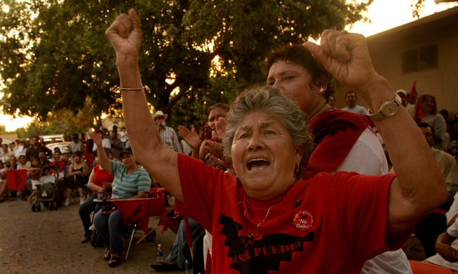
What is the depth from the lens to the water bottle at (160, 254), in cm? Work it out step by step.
Edge pixels: (160, 243), (159, 262)
Actual size across the view ≈ 27.7 cm
Size in the image = √((160 - 159)² + (262 - 243)²) = 19 px
Focal length ≈ 410 px
Depth = focal length · actual size / size in the image = 410 · 27.7 / 19 = 597.7 cm
